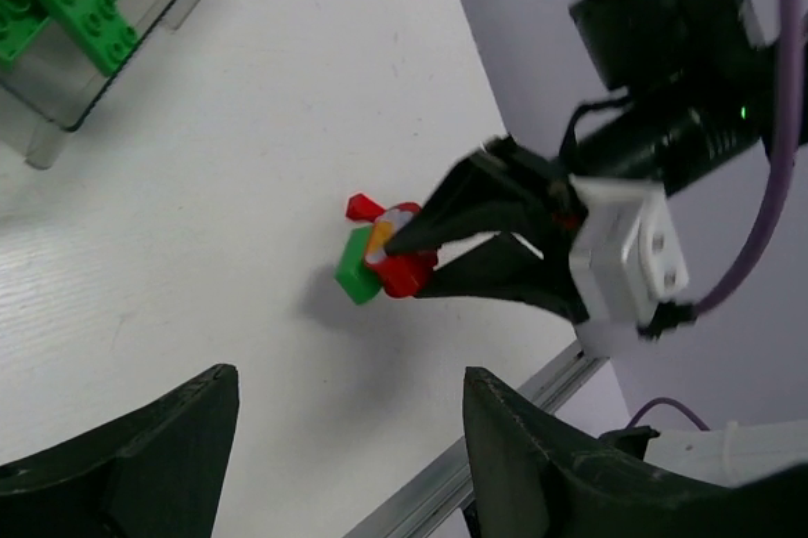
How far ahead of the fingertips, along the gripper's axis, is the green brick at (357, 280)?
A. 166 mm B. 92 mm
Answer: A.
